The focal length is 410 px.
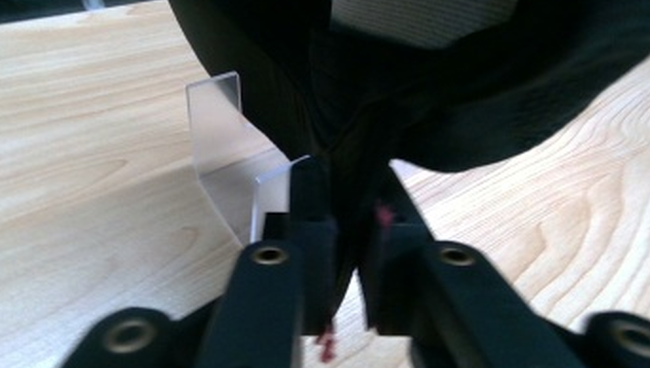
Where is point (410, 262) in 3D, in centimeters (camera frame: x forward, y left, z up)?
(8.3, -1.7, -1.5)

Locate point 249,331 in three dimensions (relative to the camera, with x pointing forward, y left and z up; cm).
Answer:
(5.6, 1.0, -2.0)

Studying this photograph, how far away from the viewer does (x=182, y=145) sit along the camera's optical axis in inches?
15.81

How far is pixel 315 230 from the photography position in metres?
0.081

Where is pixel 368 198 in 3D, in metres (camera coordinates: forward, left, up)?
(0.088, -0.009, -0.003)

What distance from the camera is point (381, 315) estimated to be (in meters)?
0.087

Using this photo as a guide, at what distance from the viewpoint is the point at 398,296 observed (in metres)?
0.086

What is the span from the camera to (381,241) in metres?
0.082

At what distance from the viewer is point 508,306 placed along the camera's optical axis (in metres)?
0.064

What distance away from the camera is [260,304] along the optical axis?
61 millimetres

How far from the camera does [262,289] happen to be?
0.210 ft

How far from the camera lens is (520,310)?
6.3 centimetres
